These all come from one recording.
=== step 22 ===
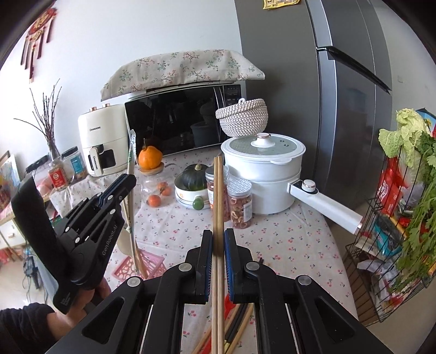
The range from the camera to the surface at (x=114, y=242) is 13.0 centimeters.
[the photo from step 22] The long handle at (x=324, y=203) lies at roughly 31.7 centimeters from the camera.
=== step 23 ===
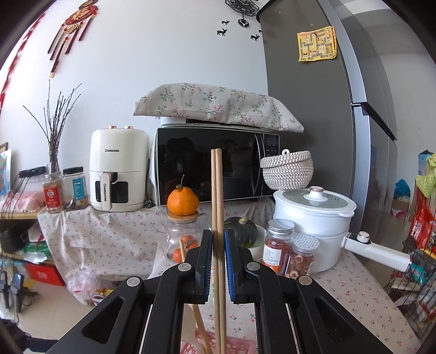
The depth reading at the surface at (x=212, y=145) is 51.9 centimeters.
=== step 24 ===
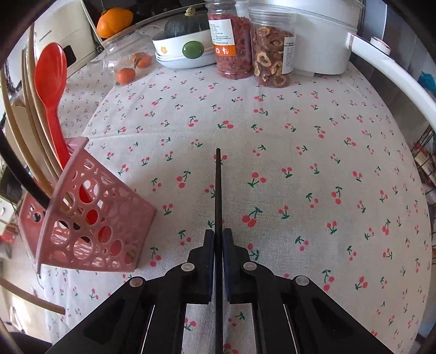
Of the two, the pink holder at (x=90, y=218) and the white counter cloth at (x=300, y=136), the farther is the white counter cloth.
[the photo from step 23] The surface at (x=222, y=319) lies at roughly 10.4 centimeters from the camera.
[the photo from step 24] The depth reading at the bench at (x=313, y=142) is 15.3 centimeters.
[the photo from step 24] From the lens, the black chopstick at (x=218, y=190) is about 14.3 centimeters away.
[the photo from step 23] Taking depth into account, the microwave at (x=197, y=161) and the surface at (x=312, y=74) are 65.8 centimeters apart.
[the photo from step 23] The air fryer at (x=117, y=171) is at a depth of 47.4 centimeters.
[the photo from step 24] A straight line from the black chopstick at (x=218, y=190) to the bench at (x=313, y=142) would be 11.4 centimeters long.
